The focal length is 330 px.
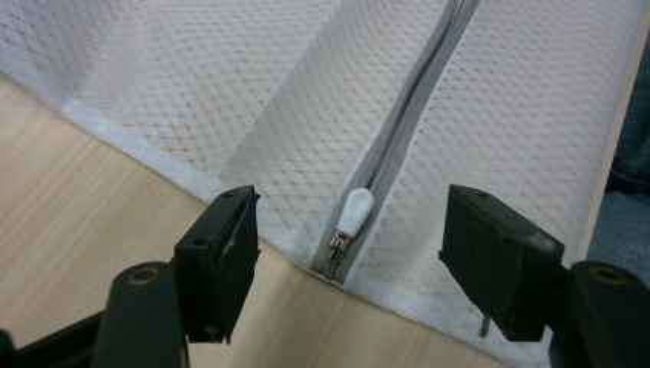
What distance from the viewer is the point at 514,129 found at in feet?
0.555

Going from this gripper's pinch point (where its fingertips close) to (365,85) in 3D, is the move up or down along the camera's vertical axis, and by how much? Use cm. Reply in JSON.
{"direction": "up", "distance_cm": 6.0}

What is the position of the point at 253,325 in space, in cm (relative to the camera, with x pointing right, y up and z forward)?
(-2.9, -5.7, 13.4)

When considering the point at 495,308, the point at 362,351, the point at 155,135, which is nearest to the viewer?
the point at 495,308

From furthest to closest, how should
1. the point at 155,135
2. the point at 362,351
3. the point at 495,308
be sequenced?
the point at 155,135 → the point at 362,351 → the point at 495,308

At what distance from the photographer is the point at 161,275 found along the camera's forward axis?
6.5 cm

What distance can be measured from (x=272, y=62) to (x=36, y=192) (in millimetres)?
129

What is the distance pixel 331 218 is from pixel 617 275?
100 mm

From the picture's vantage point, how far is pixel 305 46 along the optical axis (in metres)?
0.184

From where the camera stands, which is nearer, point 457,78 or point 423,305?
point 423,305

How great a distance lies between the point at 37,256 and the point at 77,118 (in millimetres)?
69

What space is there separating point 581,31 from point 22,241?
1.035 feet

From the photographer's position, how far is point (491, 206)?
3.16 inches

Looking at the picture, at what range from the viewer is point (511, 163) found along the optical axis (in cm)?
16.1

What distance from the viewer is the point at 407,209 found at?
0.150 metres

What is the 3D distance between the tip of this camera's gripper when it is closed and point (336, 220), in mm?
35

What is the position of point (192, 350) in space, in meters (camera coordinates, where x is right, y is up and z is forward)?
(-0.052, -0.065, 0.129)

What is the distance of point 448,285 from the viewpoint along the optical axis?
13.9 centimetres

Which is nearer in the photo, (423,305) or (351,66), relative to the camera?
(423,305)

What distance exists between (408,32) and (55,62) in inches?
7.46

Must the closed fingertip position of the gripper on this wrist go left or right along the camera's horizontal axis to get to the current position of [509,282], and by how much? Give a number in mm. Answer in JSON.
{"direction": "right", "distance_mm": 28}

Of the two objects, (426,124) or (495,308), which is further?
(426,124)

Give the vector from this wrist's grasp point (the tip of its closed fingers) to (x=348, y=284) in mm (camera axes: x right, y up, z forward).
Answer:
(0, -34, 25)

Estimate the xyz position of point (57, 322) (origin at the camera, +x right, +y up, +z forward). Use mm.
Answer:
(-108, -56, 133)

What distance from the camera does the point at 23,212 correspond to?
14.9 cm

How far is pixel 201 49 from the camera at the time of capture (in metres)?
0.180

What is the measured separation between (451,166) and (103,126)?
0.569ft
